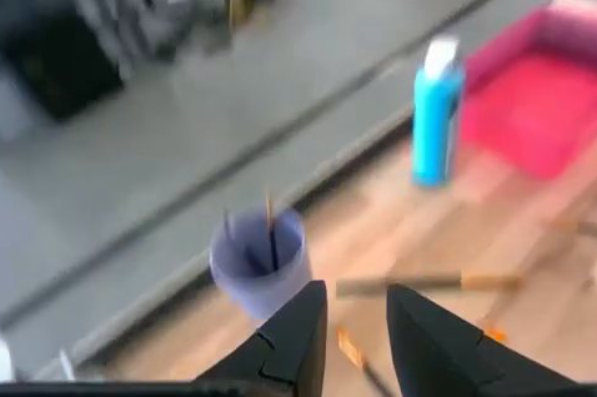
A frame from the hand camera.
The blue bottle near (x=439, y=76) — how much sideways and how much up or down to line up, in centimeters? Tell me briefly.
You'd go 10.5 cm right and 6.0 cm up.
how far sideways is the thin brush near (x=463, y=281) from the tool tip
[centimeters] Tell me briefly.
Should be 13.6 cm right.
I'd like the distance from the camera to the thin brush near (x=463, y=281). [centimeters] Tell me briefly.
Somewhere near 41.2 cm.
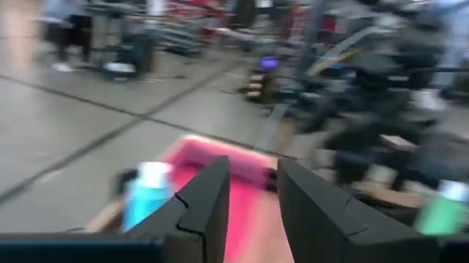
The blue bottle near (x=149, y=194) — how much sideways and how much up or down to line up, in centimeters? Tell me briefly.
You'd go 9.8 cm left and 15.2 cm down.
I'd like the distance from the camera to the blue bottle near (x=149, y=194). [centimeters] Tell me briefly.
Somewhere near 35.7 cm.
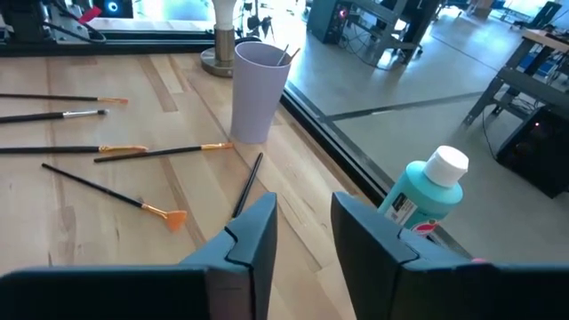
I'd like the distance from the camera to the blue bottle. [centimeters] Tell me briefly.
Somewhere near 23.3 cm.
